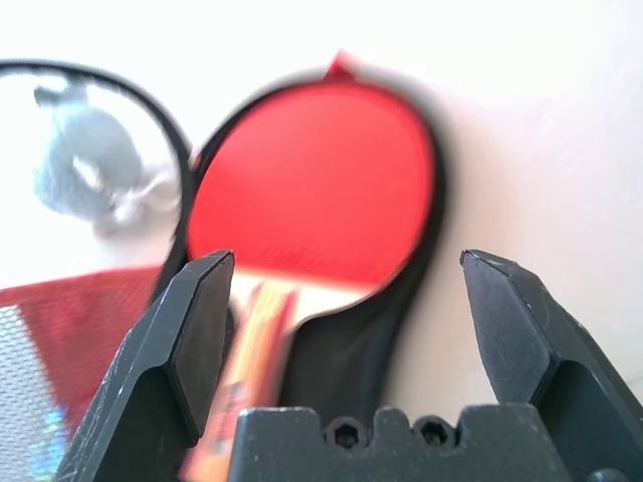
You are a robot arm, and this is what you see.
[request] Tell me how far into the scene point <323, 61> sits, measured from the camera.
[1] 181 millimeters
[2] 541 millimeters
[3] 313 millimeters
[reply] 3
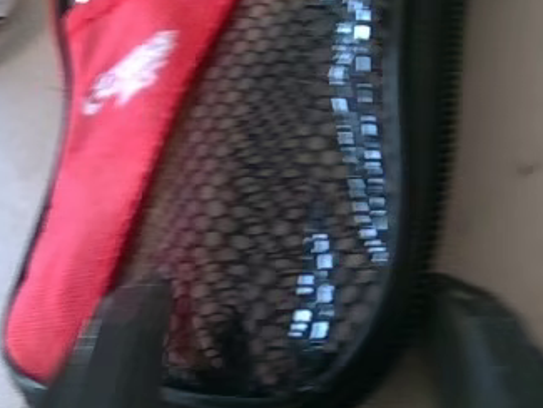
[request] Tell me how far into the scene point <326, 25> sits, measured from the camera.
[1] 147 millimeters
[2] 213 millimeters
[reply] 1
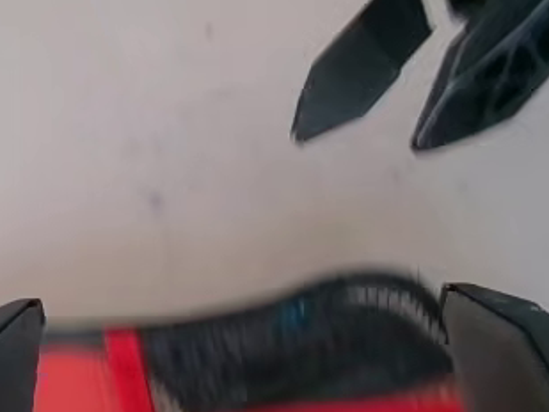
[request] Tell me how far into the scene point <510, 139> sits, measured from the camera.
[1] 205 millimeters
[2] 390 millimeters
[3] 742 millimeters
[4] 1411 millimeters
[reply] 2
